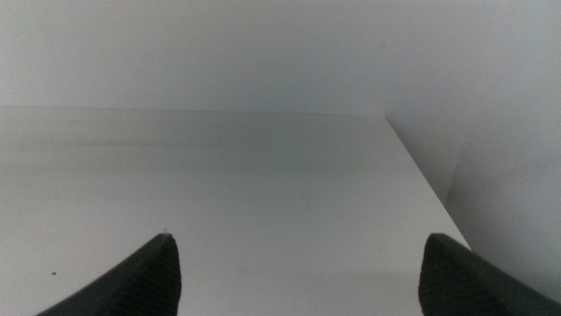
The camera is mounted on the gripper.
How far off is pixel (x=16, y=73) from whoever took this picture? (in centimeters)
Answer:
It's roughly 60.2 cm from the lens.
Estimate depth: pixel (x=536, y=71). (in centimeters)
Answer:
Roughly 52.2 cm from the viewpoint.
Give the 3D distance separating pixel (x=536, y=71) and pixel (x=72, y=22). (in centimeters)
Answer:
roughly 64.0 cm
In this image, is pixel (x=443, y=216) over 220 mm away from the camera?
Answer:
Yes.
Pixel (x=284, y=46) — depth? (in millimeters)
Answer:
Estimated at 595 mm.
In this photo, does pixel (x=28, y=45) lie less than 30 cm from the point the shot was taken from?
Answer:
No.
